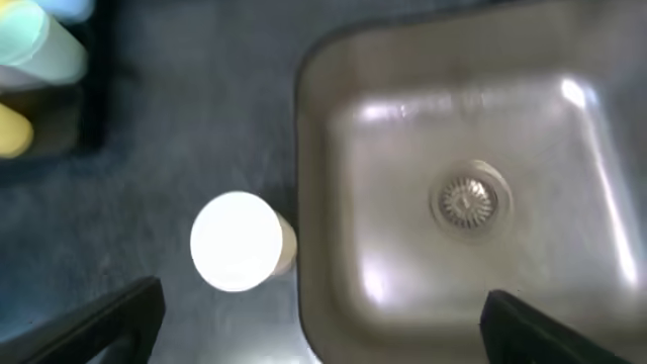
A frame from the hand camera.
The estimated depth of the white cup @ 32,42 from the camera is 366 mm.
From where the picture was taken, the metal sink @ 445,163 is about 348 mm away.
